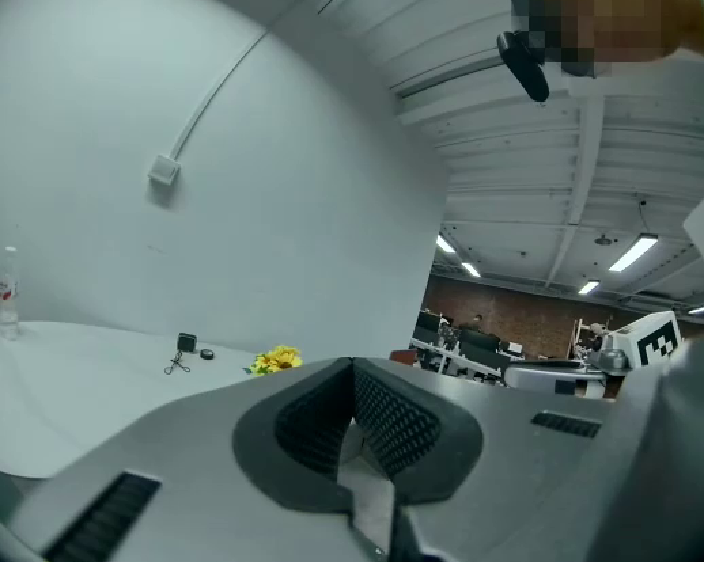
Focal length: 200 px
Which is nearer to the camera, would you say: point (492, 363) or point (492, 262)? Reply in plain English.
Of point (492, 363) and point (492, 262), the shallower in depth is point (492, 363).
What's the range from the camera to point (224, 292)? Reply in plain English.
The camera is separated from point (224, 292) by 76 cm.
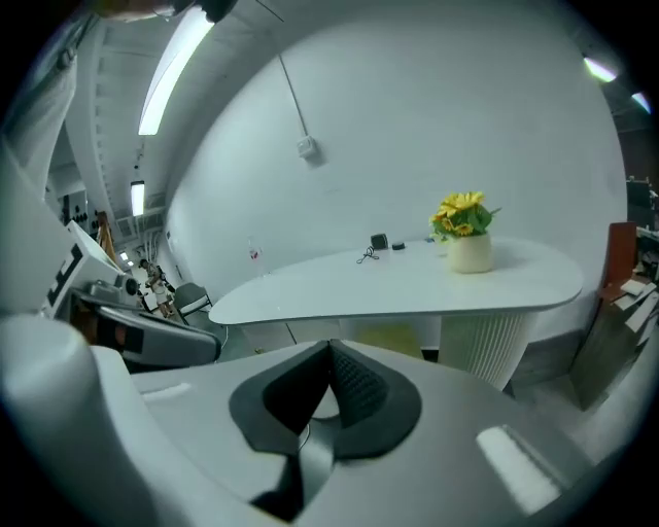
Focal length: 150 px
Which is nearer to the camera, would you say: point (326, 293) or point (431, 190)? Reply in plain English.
Of point (326, 293) and point (431, 190), the shallower in depth is point (326, 293).
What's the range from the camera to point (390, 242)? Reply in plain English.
The camera is separated from point (390, 242) by 70 cm.
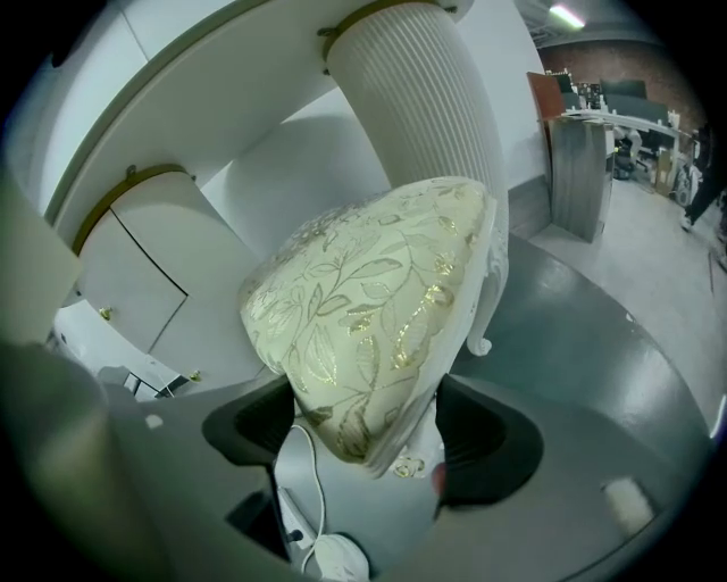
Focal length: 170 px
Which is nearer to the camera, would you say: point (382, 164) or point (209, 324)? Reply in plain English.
Of point (382, 164) and point (209, 324), the shallower in depth is point (209, 324).
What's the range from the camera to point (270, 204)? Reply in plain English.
The camera is separated from point (270, 204) by 57 cm.
